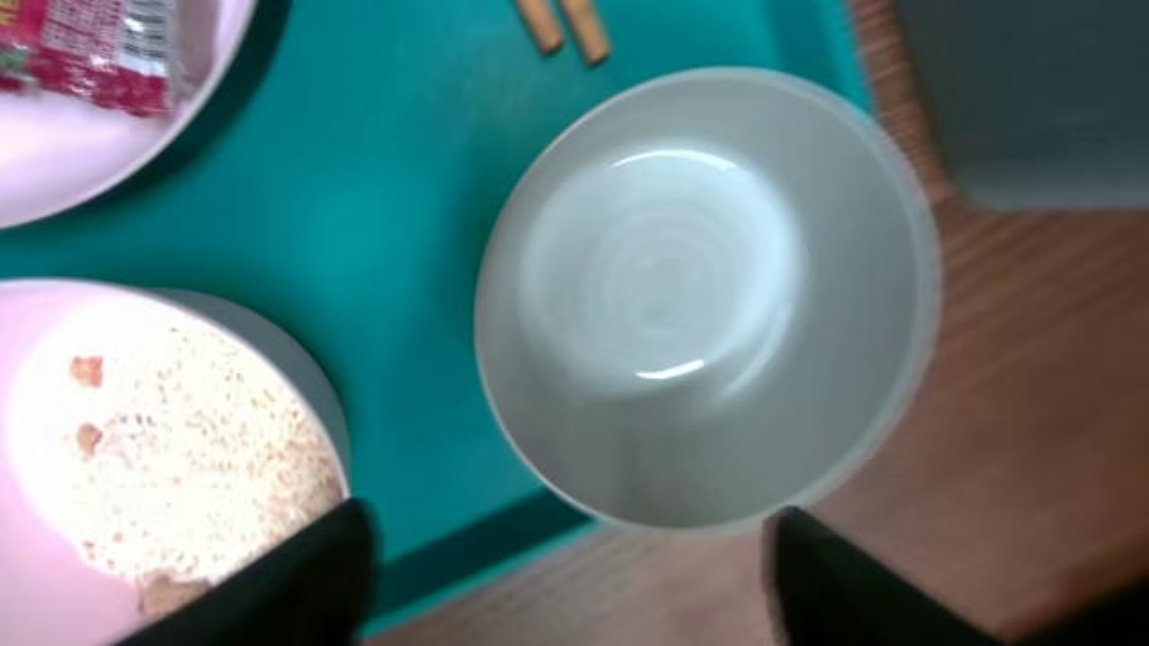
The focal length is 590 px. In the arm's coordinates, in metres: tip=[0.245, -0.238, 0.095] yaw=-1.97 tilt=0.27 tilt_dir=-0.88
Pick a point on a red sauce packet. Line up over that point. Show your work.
Red sauce packet: at (85, 47)
Where the gripper would land: (540, 388)
Error right in the image ~ -0.110 m
Error up in the image ~ 0.088 m
Image right, in the arm's axes = (cos(yaw), sin(yaw)) = (cos(-1.97), sin(-1.97)) = (-0.389, -0.921)
Image up, in the arm's axes = (-sin(yaw), cos(yaw)) = (0.921, -0.389)
Move = error right * image right + error up * image up = -0.110 * (-0.389, -0.921) + 0.088 * (0.921, -0.389) = (0.124, 0.067) m
New position = tip + move = (0.245, -0.238) + (0.124, 0.067) = (0.369, -0.171) m
Distance to move = sqrt(0.124**2 + 0.067**2) = 0.141 m
Already lined up (within 0.02 m)? 0.141 >= 0.02, so no
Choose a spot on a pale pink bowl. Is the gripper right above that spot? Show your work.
Pale pink bowl: at (78, 146)
Where the gripper would land: (540, 388)
Error right in the image ~ -0.127 m
Error up in the image ~ 0.066 m
Image right, in the arm's axes = (cos(yaw), sin(yaw)) = (cos(-1.97), sin(-1.97)) = (-0.389, -0.921)
Image up, in the arm's axes = (-sin(yaw), cos(yaw)) = (0.921, -0.389)
Move = error right * image right + error up * image up = -0.127 * (-0.389, -0.921) + 0.066 * (0.921, -0.389) = (0.110, 0.091) m
New position = tip + move = (0.245, -0.238) + (0.110, 0.091) = (0.355, -0.147) m
Distance to move = sqrt(0.110**2 + 0.091**2) = 0.143 m
Lined up (within 0.02 m)? 0.143 >= 0.02, so no
